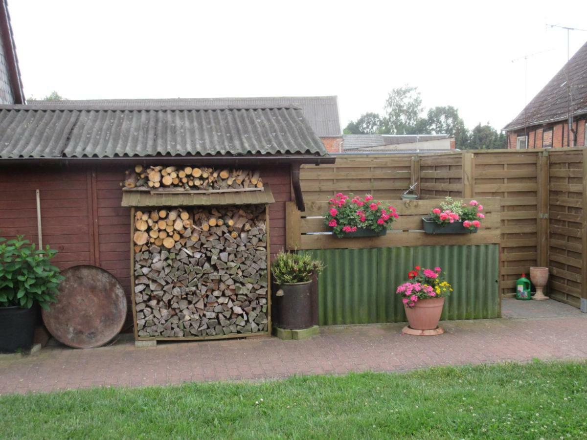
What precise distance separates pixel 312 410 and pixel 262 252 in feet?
10.1

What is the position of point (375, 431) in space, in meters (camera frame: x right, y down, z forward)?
(0.66, 1.69, 4.84)

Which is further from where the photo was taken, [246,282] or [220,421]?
[246,282]

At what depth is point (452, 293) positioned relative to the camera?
902cm

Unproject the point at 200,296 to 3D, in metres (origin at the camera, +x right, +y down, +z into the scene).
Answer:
(-1.22, 1.00, 7.92)

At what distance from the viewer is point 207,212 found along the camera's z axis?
7.96 meters

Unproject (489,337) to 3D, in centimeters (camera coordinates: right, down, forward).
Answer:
(261, 156, 806)

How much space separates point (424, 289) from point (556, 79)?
50.6ft

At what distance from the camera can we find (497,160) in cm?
1070

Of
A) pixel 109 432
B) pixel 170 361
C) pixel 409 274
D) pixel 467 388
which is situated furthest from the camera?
pixel 409 274

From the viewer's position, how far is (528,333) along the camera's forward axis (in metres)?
8.27

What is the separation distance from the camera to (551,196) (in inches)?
420

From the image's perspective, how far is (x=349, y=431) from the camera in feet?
15.9

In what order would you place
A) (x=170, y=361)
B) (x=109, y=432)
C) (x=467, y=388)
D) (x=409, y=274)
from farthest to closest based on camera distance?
(x=409, y=274)
(x=170, y=361)
(x=467, y=388)
(x=109, y=432)

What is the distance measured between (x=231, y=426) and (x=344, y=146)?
49866 millimetres

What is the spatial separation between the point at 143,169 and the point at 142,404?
3.44 m

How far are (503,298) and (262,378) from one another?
236 inches

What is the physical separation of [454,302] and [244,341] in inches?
127

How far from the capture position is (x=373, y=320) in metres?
8.89

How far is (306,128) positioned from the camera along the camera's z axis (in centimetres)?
869

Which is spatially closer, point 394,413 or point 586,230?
point 394,413

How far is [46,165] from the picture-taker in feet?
26.0
